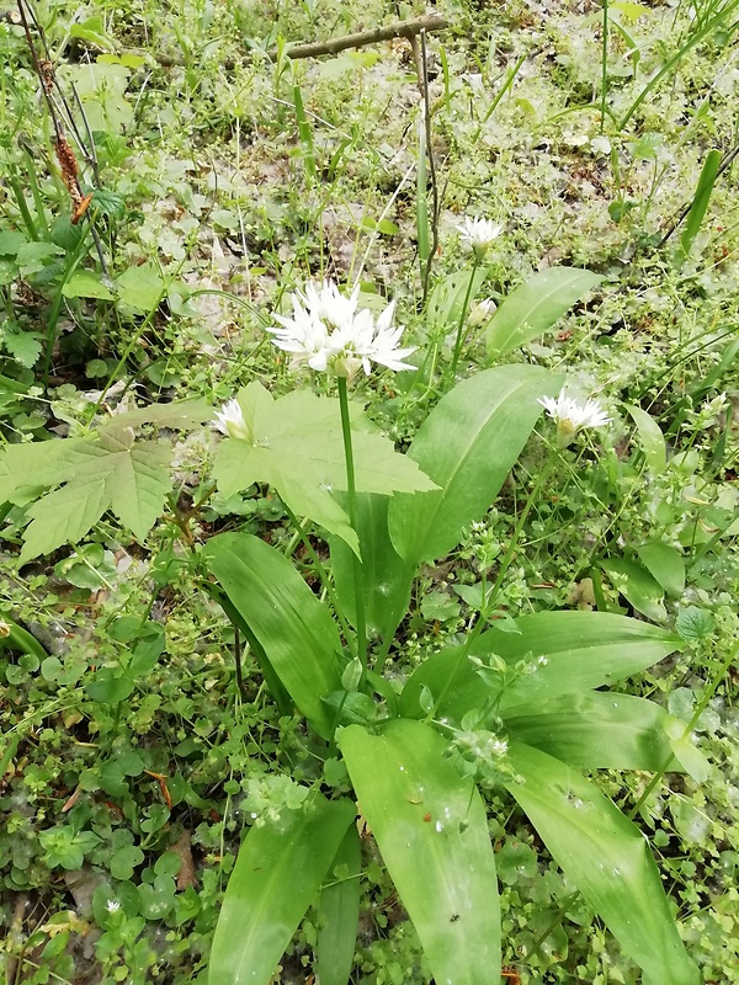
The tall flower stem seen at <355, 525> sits 14.8 inches from the camera.
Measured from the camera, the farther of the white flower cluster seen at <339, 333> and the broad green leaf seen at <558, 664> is the broad green leaf.
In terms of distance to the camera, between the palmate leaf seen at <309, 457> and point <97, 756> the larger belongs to point <97, 756>.
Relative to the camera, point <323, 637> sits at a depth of 16.4 inches.
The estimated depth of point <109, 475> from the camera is 14.0 inches.
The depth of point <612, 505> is 21.4 inches.
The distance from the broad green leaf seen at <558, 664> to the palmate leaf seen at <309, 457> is 5.6 inches.
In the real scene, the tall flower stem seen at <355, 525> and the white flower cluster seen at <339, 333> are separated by 3.4 inches, point to point.
